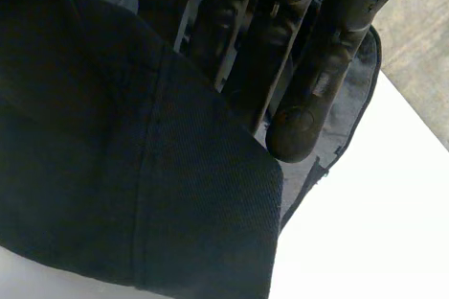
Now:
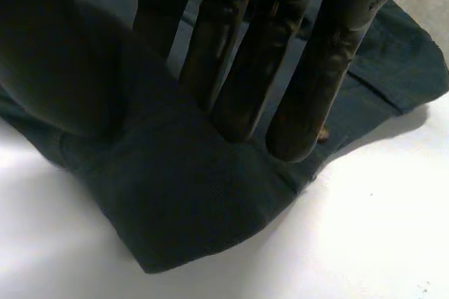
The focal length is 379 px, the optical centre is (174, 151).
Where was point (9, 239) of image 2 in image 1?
out of view
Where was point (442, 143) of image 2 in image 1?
[362, 201]
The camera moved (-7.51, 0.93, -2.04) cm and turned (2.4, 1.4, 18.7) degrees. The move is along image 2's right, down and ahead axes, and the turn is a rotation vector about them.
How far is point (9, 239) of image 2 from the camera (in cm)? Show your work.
Same point in image 1: out of view, so can't triangulate
Depth ≈ 11.8 cm
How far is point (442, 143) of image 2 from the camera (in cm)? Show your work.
Same point in image 1: (362, 201)
Lens distortion: small
Without the rotation = (362, 201) rotated by (-2.4, -1.4, -18.7) degrees = (360, 155)
Shift in x = 360 - 442 = -82 px
Pixels from centre = 360 - 174 = 186 px
Depth = (focal length · move right - pixels from centre · move ahead) / shift = (379 · (-7.51) - 186 · (-2.04)) / (-82) = (-2846.29 - (-379.44)) / (-82) = -2466.85 / (-82) = 30.1 cm
